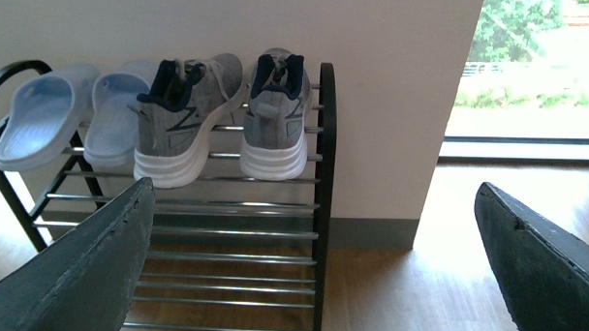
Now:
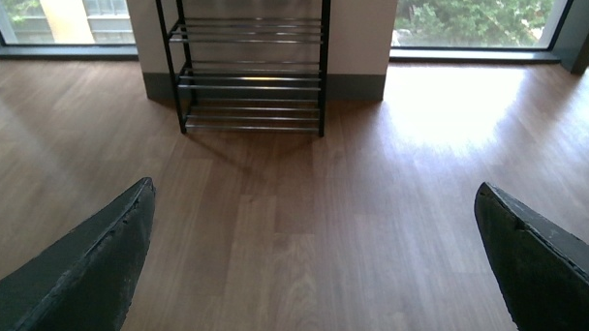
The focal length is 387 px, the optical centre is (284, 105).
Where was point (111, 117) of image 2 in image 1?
hidden
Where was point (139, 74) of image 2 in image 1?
hidden
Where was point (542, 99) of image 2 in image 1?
hidden
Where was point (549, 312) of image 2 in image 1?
on the gripper
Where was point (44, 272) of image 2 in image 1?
on the gripper
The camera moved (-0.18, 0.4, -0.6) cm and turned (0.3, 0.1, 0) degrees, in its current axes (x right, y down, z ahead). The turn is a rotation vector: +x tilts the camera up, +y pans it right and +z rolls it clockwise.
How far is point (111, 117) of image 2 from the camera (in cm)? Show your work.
Same point in image 1: hidden, so can't triangulate
Depth ≈ 138.5 cm
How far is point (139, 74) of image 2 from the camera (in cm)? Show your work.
Same point in image 1: hidden, so can't triangulate
Depth ≈ 165.5 cm
